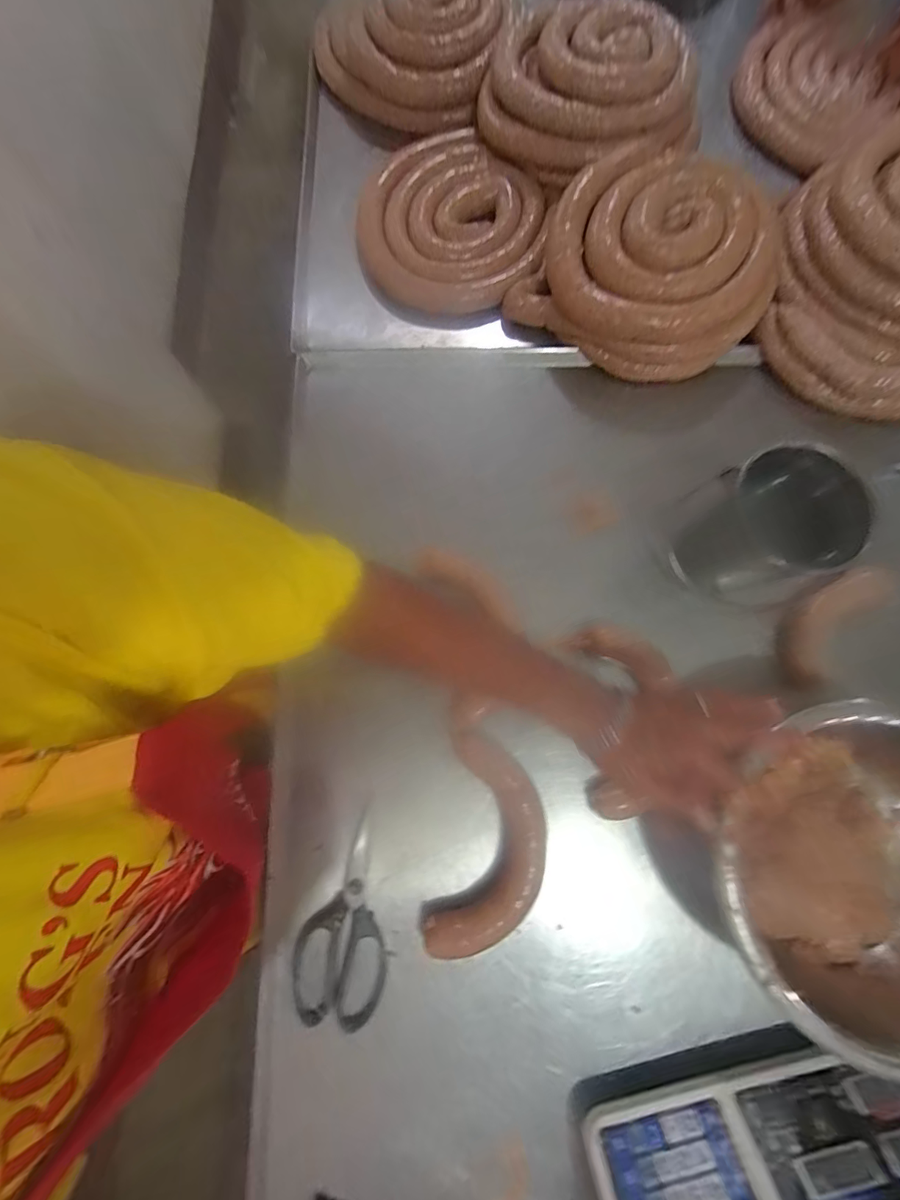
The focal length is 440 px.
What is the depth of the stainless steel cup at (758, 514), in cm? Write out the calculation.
Edge pixels: (674, 574), (863, 479)
Real span ~ 23.2 cm
Span in the image = sqrt((863 - 674)**2 + (574 - 479)**2) = 212 px
Distance = focal length * real span / span in the image = 440 * 23.2 / 212 = 48.2 cm
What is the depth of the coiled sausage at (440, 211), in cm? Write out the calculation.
Edge pixels: (356, 225), (546, 225)
Real span ~ 28.4 cm
Span in the image = 546 - 356 = 190 px
Distance = focal length * real span / span in the image = 440 * 28.4 / 190 = 65.8 cm
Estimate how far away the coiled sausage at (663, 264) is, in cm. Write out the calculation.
Edge pixels: (543, 258), (780, 258)
Real span ~ 31.1 cm
Span in the image = 780 - 543 = 237 px
Distance = focal length * real span / span in the image = 440 * 31.1 / 237 = 57.7 cm
